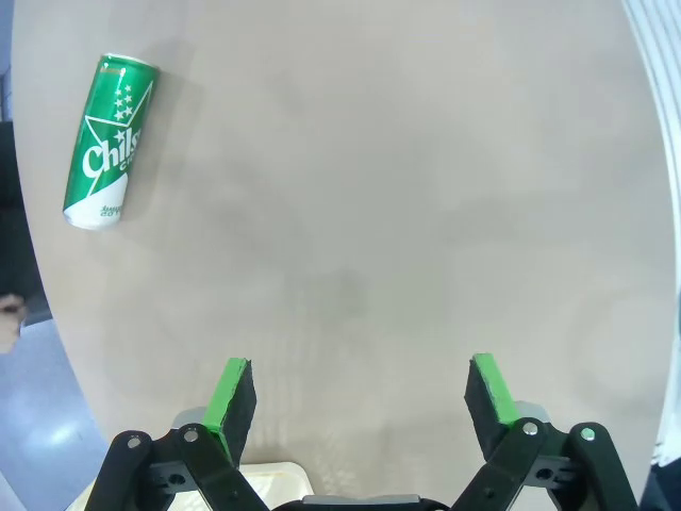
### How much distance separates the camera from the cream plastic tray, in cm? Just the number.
29.1

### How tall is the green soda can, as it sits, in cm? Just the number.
4.9

